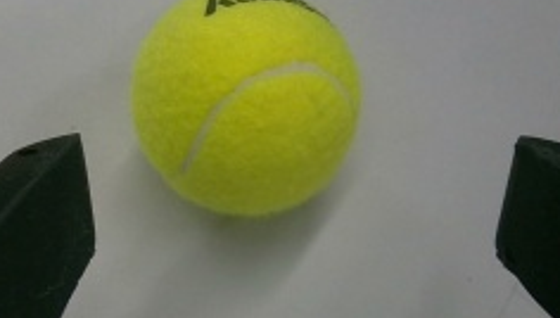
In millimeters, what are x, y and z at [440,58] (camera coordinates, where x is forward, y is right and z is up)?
(232, 70, 43)

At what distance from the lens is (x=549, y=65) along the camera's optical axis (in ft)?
0.809

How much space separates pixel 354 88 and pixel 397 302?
0.075 metres

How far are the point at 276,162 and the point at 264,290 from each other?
0.168ft

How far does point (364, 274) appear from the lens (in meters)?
0.173

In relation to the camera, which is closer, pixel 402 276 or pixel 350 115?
pixel 350 115

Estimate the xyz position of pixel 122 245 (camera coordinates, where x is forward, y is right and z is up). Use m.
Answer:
(0.158, -0.049, -0.027)

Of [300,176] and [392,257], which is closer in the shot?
[300,176]

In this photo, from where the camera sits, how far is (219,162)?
13.1 cm

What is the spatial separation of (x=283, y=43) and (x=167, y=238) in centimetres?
7.3

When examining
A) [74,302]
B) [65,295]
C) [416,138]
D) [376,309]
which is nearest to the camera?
[65,295]

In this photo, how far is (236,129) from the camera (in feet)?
0.417

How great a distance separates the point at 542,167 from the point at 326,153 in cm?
5.9

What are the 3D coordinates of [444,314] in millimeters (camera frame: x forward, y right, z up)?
(173, 56, -53)

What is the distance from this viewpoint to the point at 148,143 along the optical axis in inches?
5.52

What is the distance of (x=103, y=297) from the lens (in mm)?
149

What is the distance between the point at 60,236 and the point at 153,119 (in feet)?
0.176

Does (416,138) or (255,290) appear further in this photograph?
(416,138)

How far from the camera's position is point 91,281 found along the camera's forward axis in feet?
0.495

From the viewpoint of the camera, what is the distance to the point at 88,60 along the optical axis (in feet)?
0.619

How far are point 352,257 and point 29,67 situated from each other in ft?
0.429

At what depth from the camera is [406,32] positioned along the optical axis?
23.5 centimetres

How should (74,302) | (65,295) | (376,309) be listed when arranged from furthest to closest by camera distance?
(376,309), (74,302), (65,295)
